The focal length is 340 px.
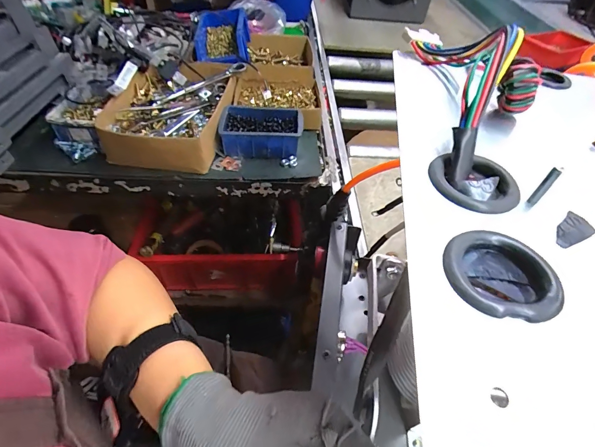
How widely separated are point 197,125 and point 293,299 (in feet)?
1.594

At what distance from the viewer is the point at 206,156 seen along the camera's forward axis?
2.441 feet

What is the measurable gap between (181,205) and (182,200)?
22 millimetres

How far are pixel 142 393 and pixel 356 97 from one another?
89.2cm

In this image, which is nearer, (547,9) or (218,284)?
(218,284)

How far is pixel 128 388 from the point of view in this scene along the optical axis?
0.759 ft

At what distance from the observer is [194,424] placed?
0.620 feet

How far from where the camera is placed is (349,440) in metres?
0.186

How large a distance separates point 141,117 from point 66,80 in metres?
0.179

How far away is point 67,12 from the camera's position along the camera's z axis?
739 mm

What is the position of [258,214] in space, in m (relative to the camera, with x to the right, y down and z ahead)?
(-0.113, -0.026, 0.980)

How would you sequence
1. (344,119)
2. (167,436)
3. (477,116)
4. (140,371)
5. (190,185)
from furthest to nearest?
(344,119), (190,185), (140,371), (167,436), (477,116)

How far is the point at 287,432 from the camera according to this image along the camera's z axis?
17.7 centimetres

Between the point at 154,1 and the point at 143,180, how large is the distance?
1.505 metres

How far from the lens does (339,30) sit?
1005 mm

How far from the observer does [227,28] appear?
2.319 feet

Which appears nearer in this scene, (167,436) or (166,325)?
(167,436)

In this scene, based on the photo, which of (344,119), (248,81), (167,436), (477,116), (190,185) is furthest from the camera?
(344,119)

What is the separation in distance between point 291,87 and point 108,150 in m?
0.378

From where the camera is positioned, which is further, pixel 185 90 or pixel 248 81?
pixel 248 81

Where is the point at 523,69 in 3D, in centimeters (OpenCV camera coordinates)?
(12.5, -8.5, 18.6)

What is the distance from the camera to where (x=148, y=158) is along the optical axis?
0.538 m

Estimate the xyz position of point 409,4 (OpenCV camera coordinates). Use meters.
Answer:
(0.368, -0.715, 1.099)
